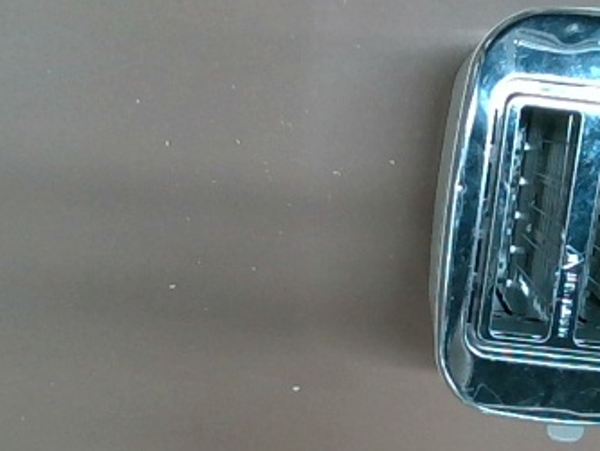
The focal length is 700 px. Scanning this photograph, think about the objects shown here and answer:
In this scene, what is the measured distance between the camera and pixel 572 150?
0.39 m

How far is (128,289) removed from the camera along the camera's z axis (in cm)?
63.5

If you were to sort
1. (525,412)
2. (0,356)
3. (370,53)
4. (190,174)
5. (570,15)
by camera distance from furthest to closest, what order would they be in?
(0,356) → (190,174) → (370,53) → (525,412) → (570,15)

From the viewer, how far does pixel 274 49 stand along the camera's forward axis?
22.97 inches

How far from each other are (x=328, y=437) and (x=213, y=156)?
0.27 metres

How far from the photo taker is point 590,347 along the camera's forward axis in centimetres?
40.2

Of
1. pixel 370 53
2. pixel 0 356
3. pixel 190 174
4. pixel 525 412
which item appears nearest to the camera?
pixel 525 412

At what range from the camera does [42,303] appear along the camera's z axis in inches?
25.58

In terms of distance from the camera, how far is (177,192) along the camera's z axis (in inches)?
24.19

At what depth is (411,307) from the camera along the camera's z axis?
59.5cm

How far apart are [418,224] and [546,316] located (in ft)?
0.62

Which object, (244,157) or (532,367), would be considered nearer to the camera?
(532,367)

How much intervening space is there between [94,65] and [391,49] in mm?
247

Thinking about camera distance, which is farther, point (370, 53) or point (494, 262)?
point (370, 53)

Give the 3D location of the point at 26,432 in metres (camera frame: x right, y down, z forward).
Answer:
(-0.249, 0.191, 0.671)

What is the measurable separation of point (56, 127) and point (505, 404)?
43.5cm

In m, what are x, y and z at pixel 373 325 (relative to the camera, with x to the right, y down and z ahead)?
(0.065, 0.087, 0.603)

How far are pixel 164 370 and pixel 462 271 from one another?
1.093 ft

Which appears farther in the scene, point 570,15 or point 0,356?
point 0,356

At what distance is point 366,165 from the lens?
58.4 cm

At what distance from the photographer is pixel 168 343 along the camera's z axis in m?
0.64

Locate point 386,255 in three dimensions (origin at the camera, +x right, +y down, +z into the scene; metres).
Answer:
(0.075, 0.026, 0.592)

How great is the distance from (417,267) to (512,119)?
0.22 m
